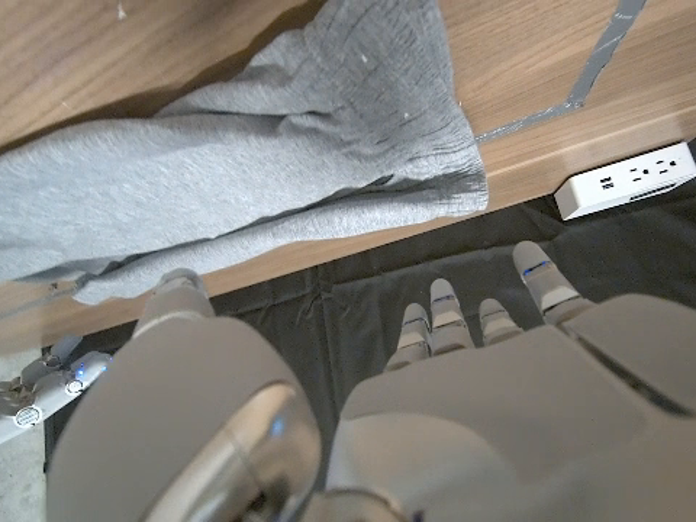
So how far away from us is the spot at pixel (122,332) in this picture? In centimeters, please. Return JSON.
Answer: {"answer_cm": 76.5}
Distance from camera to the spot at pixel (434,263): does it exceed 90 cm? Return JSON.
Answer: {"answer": false}
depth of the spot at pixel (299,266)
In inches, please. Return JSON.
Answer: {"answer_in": 23.2}
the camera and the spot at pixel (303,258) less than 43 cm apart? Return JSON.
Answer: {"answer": false}
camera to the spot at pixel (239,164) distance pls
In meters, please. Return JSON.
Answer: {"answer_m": 0.226}
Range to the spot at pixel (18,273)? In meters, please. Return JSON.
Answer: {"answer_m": 0.320}
